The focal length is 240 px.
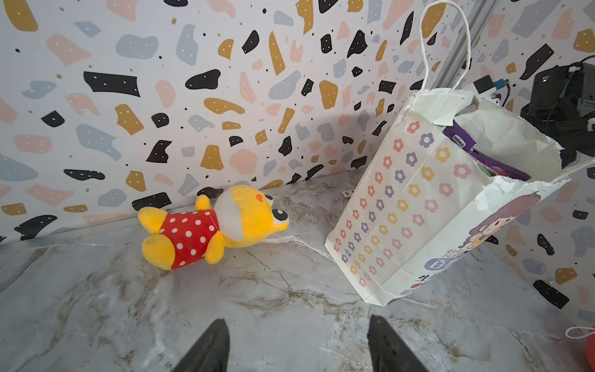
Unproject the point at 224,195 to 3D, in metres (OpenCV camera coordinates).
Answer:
(-0.115, 0.016, 0.376)

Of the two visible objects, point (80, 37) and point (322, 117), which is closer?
point (80, 37)

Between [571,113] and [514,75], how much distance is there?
21.3cm

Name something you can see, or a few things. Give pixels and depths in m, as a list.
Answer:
- yellow plush toy [203,227]: 0.339 m
- bag [405,212]: 0.279 m

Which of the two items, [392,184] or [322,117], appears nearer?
[392,184]

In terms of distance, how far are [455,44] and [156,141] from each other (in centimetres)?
66.0

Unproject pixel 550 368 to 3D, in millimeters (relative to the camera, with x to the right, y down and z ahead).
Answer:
(393, 264, 349)

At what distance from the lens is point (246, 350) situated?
0.293m

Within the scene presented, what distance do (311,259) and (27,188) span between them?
414mm

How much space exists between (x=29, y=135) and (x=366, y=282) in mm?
481

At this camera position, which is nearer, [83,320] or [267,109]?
[83,320]

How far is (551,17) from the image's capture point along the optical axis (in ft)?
1.489

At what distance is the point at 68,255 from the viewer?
33.5 centimetres

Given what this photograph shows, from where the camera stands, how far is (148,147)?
1.215ft

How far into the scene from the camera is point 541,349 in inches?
14.50

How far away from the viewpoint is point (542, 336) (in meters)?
0.387

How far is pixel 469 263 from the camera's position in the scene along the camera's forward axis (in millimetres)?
473

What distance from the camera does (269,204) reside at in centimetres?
39.3
